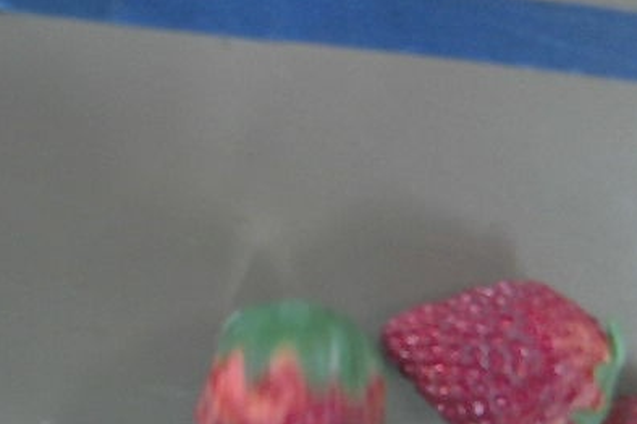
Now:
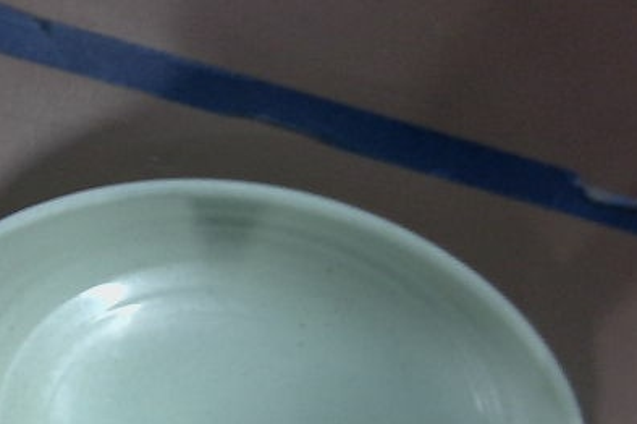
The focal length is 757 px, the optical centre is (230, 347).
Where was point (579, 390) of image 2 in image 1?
out of view
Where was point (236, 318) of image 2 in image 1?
out of view
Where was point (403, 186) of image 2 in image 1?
out of view
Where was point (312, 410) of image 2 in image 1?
out of view
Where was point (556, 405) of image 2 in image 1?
out of view
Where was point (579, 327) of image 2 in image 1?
out of view
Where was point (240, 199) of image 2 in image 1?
out of view
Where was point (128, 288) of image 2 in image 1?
out of view
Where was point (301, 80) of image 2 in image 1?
out of view
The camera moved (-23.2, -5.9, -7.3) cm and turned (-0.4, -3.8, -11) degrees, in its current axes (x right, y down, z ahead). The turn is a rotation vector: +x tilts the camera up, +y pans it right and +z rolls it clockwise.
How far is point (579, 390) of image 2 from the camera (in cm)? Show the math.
Match in image 1: out of view, so can't triangulate
Depth by eye ≈ 20.3 cm
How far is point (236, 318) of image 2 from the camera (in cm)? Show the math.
Match in image 1: out of view, so can't triangulate
Depth by eye ≈ 19.3 cm
